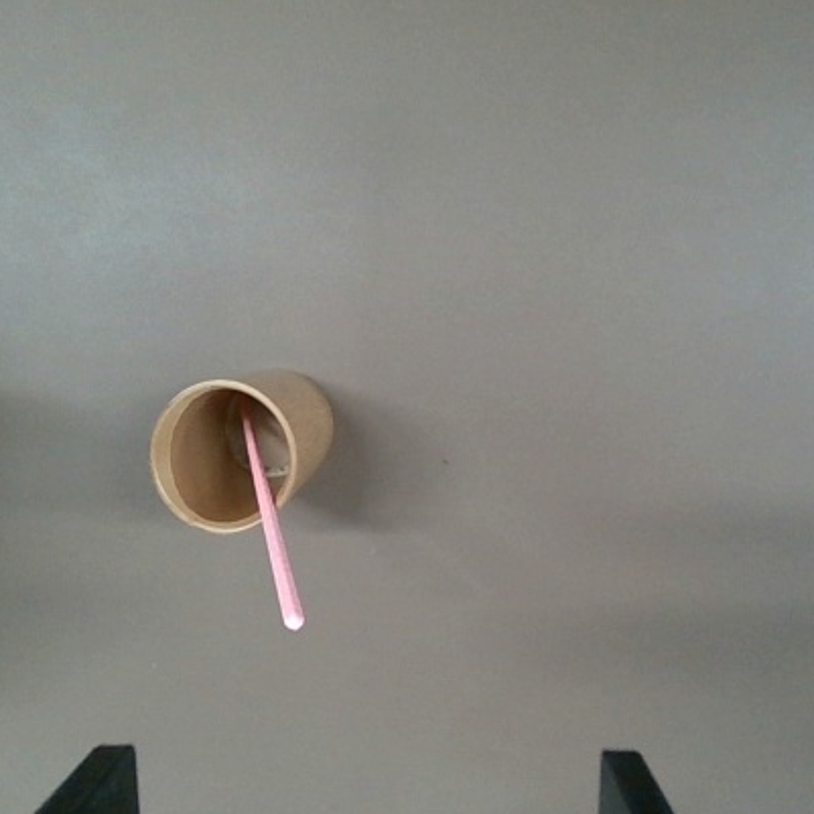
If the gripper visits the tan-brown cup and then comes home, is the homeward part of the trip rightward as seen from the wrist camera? Yes.
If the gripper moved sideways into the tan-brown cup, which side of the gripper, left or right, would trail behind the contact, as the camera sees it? Right.
